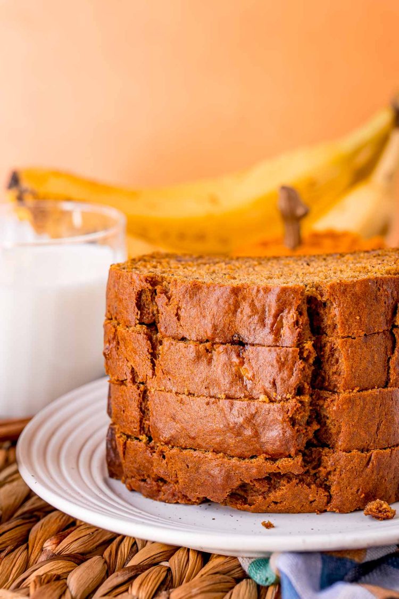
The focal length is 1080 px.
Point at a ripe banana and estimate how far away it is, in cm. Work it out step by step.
Pixel: (227, 195)
Edges: (12, 197), (371, 171)
Size in pixels = √((371 - 12)² + (197 - 171)²) = 360 px
Actual size ≈ 17.5 cm
Depth = focal length · actual size / size in pixels = 1080 · 17.5 / 360 = 52.5 cm
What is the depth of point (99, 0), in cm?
56.0
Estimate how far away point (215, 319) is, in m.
0.32
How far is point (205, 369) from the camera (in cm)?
31.8
